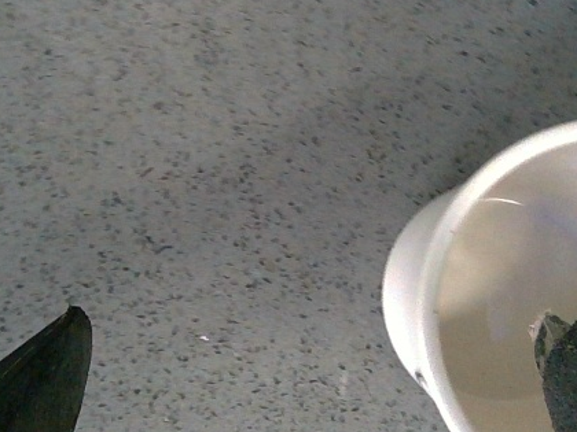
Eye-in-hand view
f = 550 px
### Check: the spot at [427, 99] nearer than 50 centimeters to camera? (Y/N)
Y

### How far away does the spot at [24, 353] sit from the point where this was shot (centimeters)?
Around 8.2 centimeters

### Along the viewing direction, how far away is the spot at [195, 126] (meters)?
Around 0.217 meters

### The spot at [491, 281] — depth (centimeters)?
Around 21.0 centimeters

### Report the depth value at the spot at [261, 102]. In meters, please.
Around 0.218 meters

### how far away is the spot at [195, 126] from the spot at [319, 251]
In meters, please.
Around 0.069 meters

